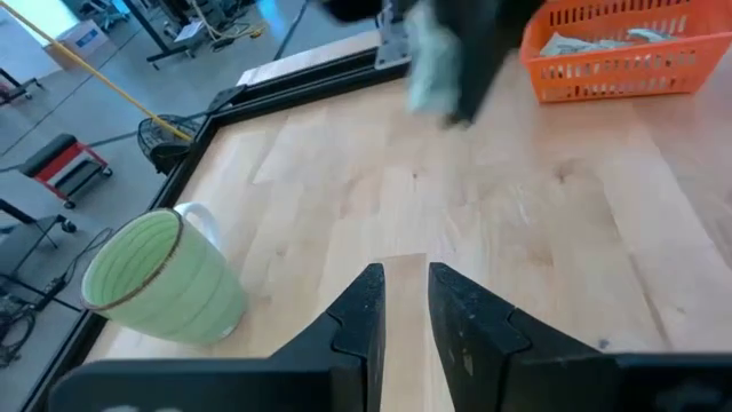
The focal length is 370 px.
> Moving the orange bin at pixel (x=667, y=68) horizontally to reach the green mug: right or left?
left
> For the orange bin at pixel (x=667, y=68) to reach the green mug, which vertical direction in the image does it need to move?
down
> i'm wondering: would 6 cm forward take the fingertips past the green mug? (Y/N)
N
